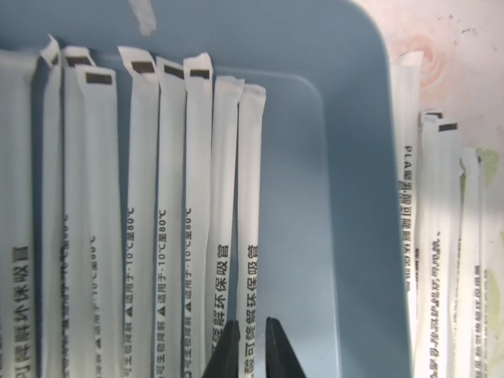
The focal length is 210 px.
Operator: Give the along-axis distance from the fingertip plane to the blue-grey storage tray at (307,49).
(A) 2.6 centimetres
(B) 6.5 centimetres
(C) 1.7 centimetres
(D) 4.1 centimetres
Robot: (B)
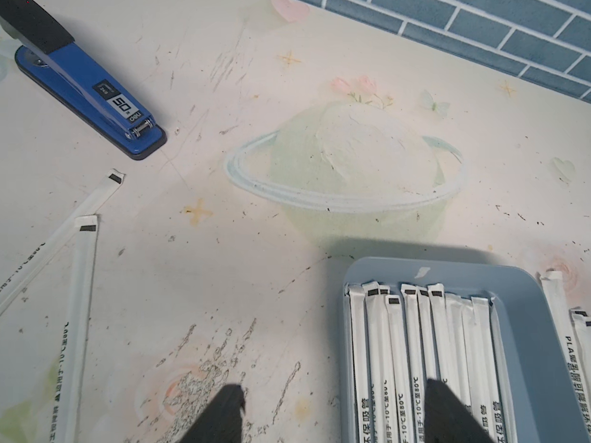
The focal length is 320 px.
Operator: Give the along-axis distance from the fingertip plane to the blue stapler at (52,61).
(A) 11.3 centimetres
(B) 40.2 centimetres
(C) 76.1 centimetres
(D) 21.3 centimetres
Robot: (D)
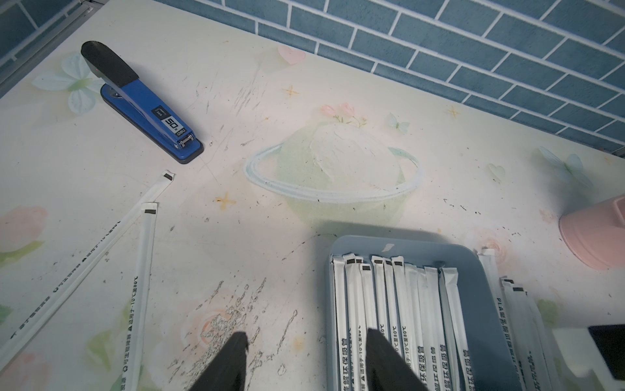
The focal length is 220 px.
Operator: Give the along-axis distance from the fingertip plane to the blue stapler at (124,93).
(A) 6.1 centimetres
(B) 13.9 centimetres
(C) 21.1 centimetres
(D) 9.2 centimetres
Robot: (C)
